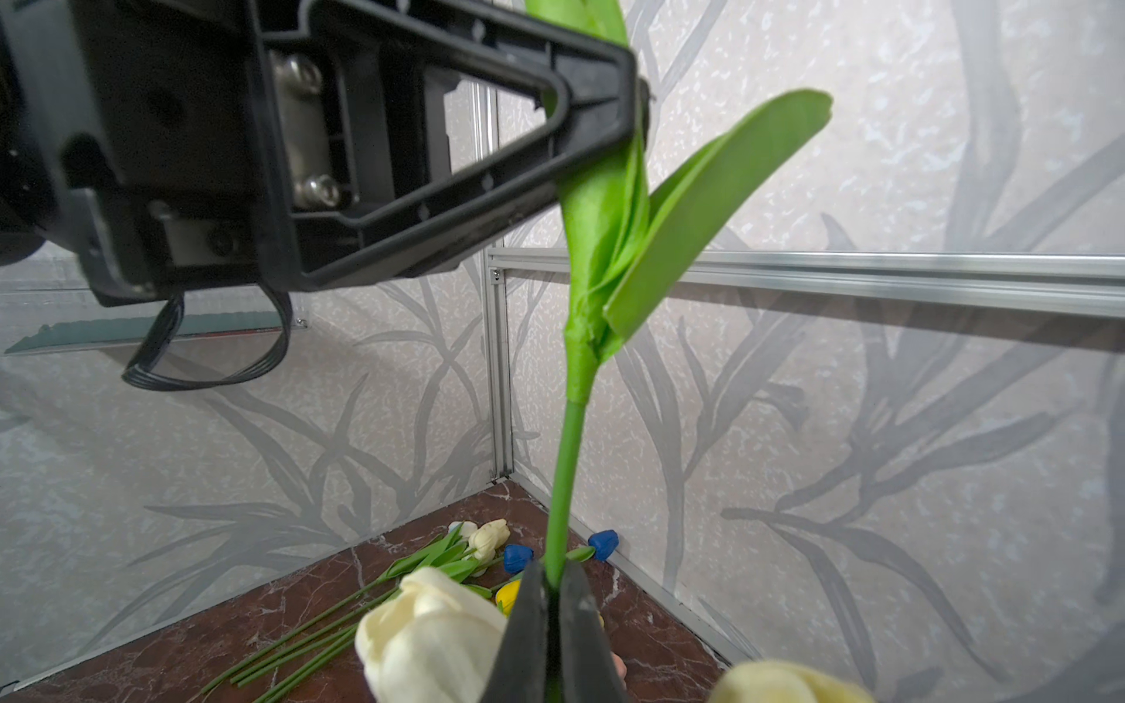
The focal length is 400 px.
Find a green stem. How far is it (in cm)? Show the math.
Pixel: (576, 411)
Edges: (550, 585), (575, 402)
Apparent span = sqrt((575 - 550)^2 + (585 - 402)^2) = 185 px
True span ≈ 3.8 cm
Depth = focal length * true span / apparent span = 400 * 3.8 / 185 = 8.2 cm
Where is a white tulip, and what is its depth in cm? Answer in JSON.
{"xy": [428, 640], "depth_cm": 9.0}
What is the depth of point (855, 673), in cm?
36.2
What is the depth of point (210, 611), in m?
0.491
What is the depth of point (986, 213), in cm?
25.9
